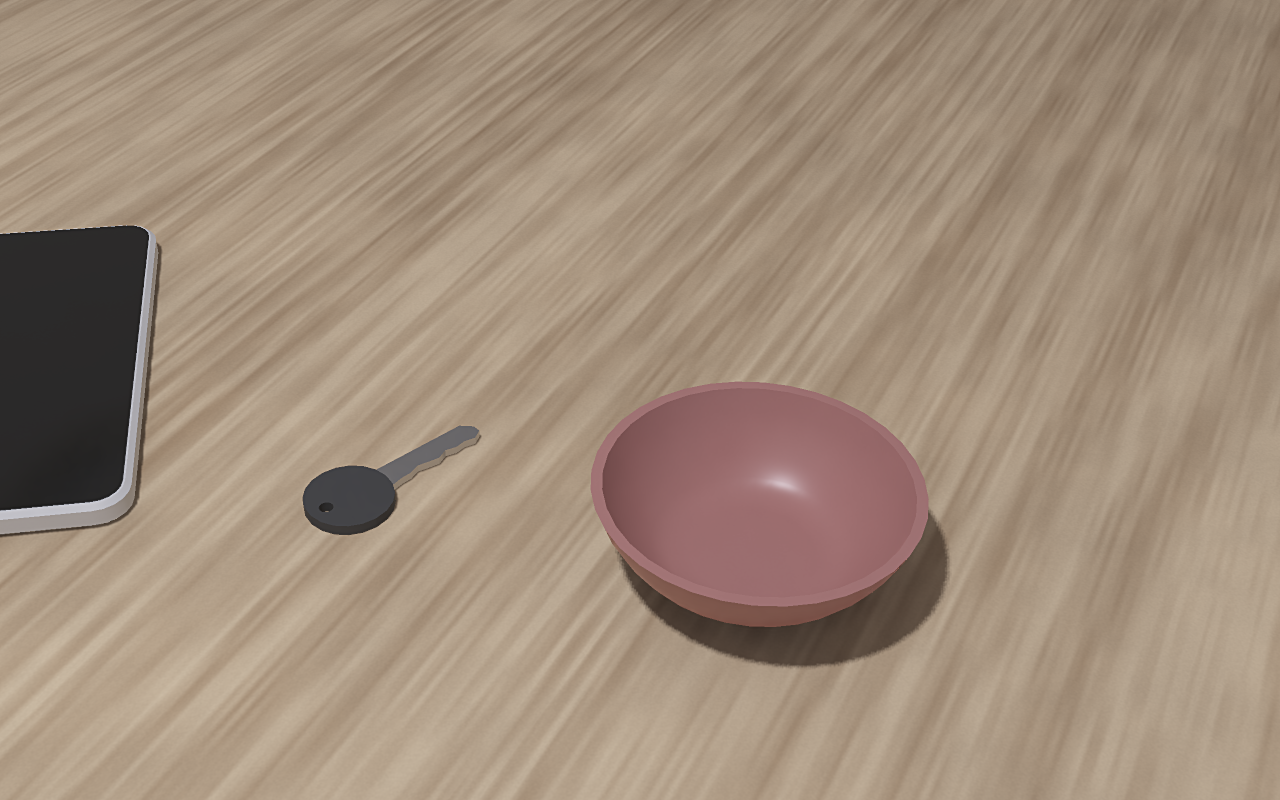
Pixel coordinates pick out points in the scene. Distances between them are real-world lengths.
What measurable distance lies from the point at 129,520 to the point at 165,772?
0.294 ft

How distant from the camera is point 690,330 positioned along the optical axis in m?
0.505

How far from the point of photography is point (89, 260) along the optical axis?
51.0 cm

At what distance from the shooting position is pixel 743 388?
436 mm

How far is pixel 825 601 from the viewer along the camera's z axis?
0.372 m

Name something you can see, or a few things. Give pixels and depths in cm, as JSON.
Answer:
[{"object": "bowl", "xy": [758, 501], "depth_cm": 43.4}]

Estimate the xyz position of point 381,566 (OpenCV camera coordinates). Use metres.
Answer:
(-0.069, 0.044, 0.415)

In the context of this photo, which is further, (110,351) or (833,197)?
(833,197)

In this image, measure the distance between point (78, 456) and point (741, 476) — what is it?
0.606ft

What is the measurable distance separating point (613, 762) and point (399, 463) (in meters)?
0.120

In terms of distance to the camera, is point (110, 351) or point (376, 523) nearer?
point (376, 523)

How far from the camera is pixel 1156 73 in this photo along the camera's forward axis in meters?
0.664

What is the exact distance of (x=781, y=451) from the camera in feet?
1.436

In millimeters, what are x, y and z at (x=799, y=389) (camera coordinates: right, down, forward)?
(45, -3, 436)

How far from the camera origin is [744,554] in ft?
1.370

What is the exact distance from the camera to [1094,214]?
22.47 inches

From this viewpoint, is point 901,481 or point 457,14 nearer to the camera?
point 901,481

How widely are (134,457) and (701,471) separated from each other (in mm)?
159
